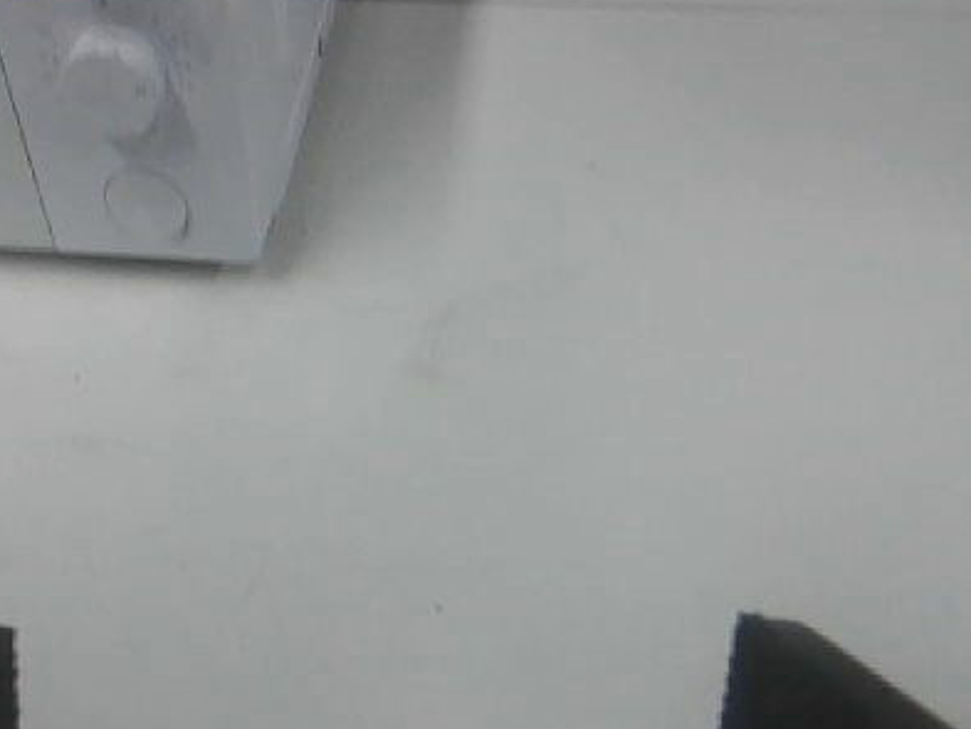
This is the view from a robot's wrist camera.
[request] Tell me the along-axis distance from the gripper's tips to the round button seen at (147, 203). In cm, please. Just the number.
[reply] 41.0
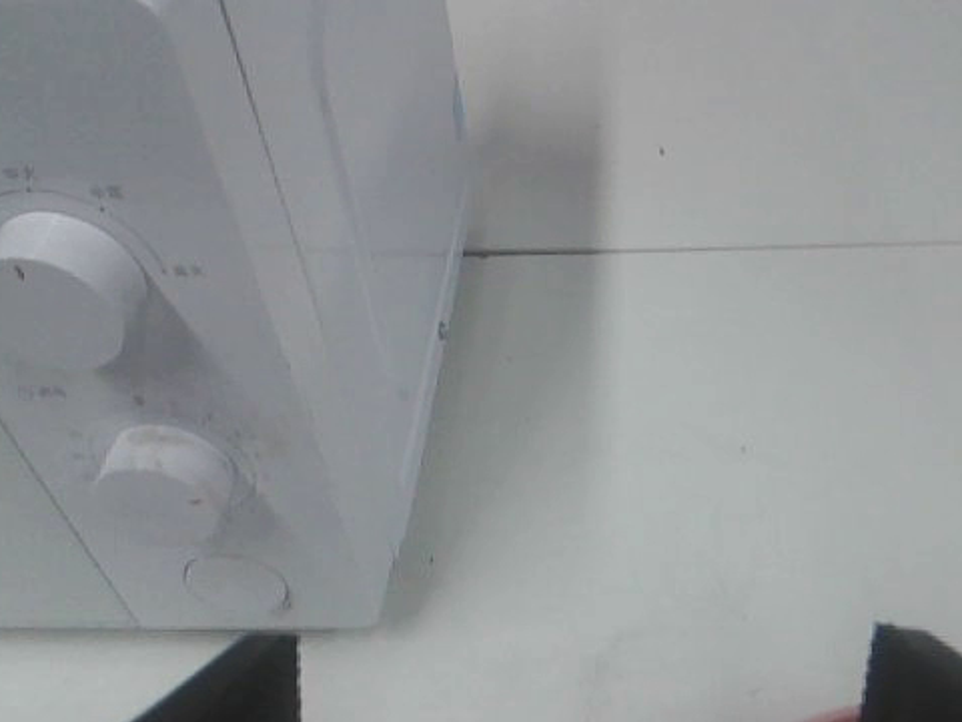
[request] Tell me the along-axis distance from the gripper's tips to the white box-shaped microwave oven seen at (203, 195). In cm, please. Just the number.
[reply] 14.7
